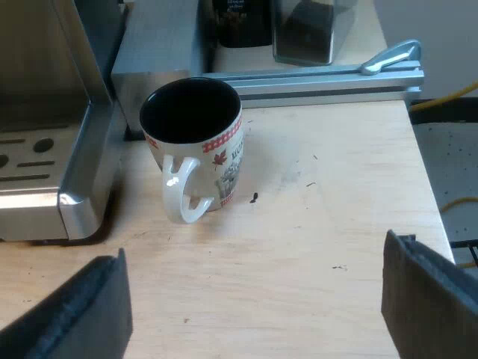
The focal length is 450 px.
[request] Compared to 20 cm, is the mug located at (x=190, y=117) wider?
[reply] no
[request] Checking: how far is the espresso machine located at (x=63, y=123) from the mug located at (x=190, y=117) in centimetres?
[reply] 12.2 cm
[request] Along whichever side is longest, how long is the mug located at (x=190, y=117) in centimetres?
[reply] 11.9 cm
